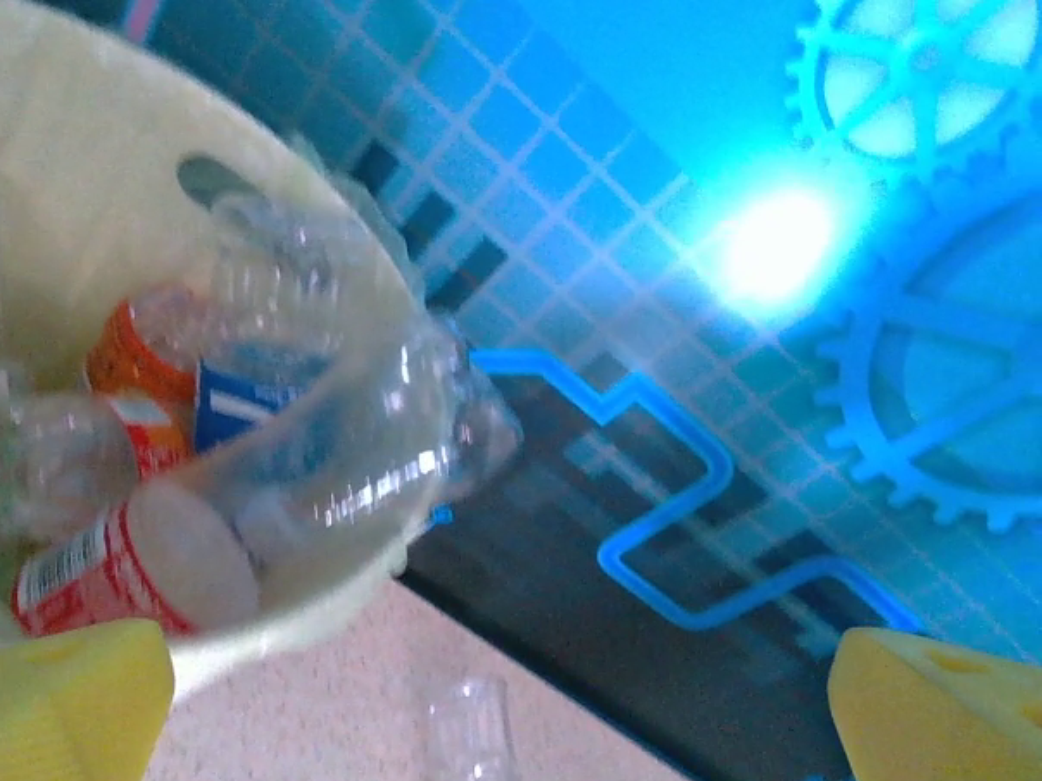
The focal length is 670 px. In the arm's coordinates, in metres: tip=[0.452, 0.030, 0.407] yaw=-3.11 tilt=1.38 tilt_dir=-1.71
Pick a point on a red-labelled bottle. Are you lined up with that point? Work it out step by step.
Red-labelled bottle: pixel (85, 571)
Going straight down, the gripper lands: below the image
Offset right in the image: about -0.043 m
Offset up in the image: about 0.067 m
Image right, in the arm's axes = (cos(yaw), sin(yaw)) = (cos(-3.11), sin(-3.11)) = (-1.000, -0.032)
Image up, in the arm's axes = (-sin(yaw), cos(yaw)) = (0.032, -1.000)
Move = offset right * image right + offset up * image up = -0.043 * (-1.000, -0.032) + 0.067 * (0.032, -1.000) = (0.045, -0.066) m
Target = tip + move = (0.452, 0.030) + (0.045, -0.066) = (0.497, -0.036) m
Length of the move = sqrt(0.045^2 + (-0.066)^2) = 0.080 m
Lined up (within 0.02 m)? 0.080 >= 0.02, so no
